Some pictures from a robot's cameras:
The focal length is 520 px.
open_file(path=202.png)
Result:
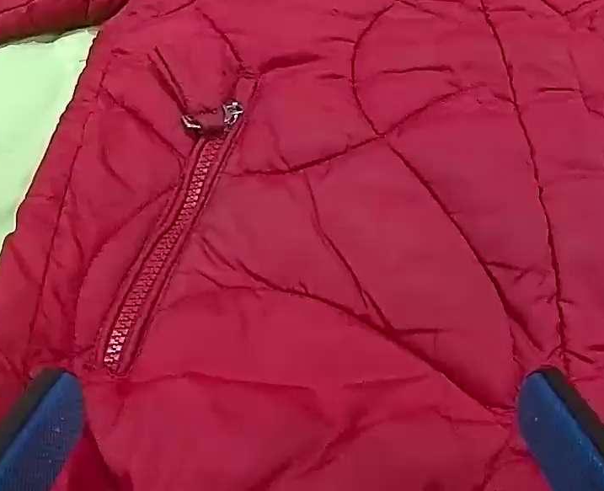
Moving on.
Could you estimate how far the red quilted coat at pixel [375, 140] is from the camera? 9.2 inches from the camera.
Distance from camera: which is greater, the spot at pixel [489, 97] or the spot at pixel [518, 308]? It's the spot at pixel [489, 97].
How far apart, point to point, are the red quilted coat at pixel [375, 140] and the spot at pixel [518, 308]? It comes to 3.9 inches.
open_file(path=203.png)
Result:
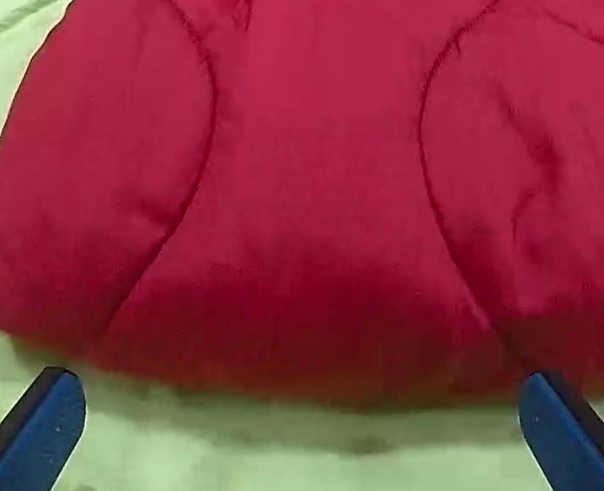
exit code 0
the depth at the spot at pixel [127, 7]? It's about 6.5 inches away.
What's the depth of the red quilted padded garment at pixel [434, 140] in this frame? 5.6 inches from the camera.
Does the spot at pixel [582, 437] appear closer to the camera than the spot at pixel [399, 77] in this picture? Yes
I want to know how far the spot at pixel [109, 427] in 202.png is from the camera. Roughly 6.6 inches.
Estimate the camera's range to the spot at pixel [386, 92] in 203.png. 5.8 inches.
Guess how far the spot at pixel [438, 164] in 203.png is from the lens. Approximately 5.6 inches.
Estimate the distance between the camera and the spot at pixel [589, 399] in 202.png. I'd say 7.2 inches.
